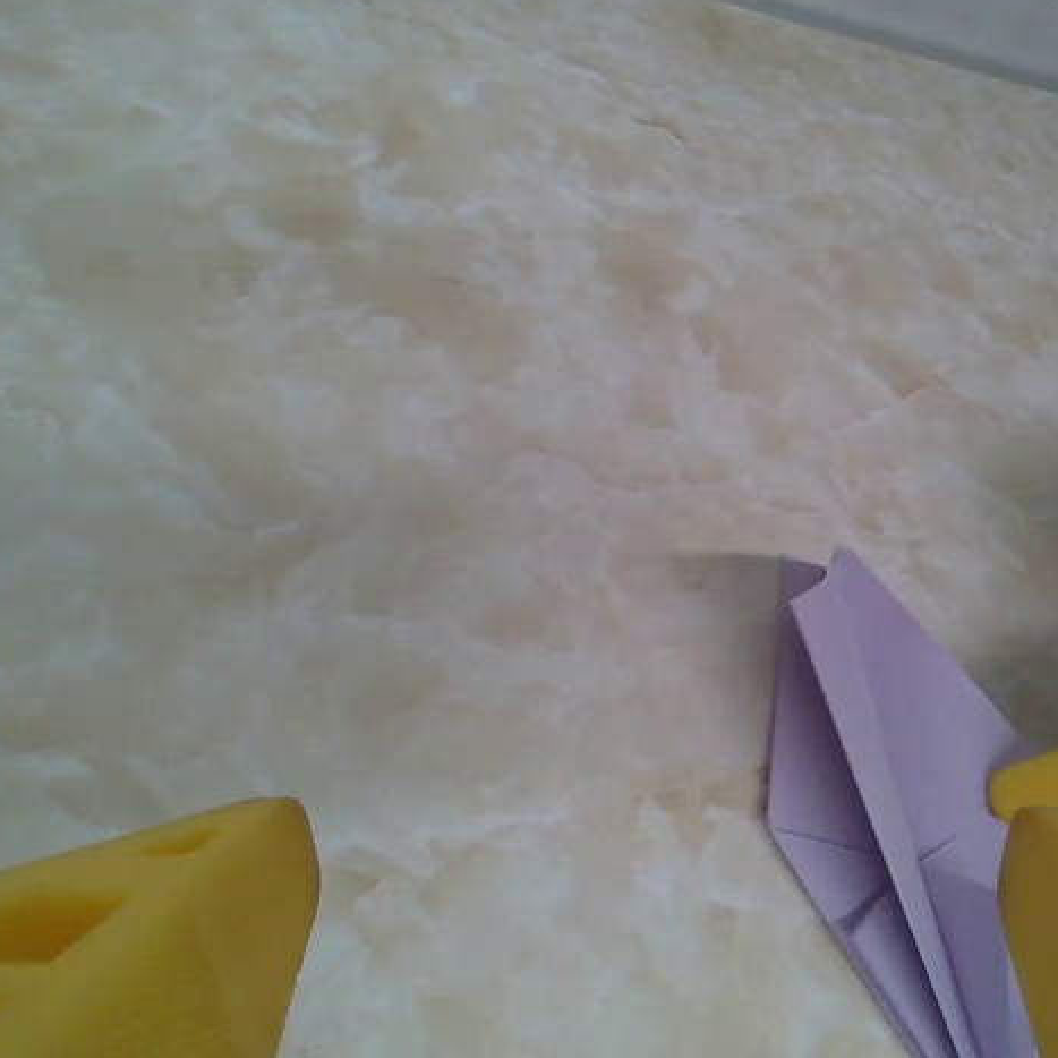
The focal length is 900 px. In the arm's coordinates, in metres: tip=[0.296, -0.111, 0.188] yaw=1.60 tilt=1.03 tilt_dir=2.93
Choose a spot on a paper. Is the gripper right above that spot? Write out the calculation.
Paper: at (889, 741)
Spot straight below the gripper: (412, 966)
Error right in the picture ≈ 0.150 m
Error up in the picture ≈ 0.074 m
Picture right, in the arm's axes = (cos(yaw), sin(yaw)) = (cos(1.60), sin(1.60)) = (-0.029, 1.000)
Picture up, in the arm's axes = (-sin(yaw), cos(yaw)) = (-1.000, -0.029)
Move = error right × picture right + error up × picture up = 0.150 × (-0.029, 1.000) + 0.074 × (-1.000, -0.029) = (-0.078, 0.148) m
New position = tip + move = (0.296, -0.111) + (-0.078, 0.148) = (0.218, 0.037) m
Distance to move = √((-0.078)² + 0.148²) = 0.167 m
Lined up (within 0.02 m)? 0.167 ≥ 0.02, so no
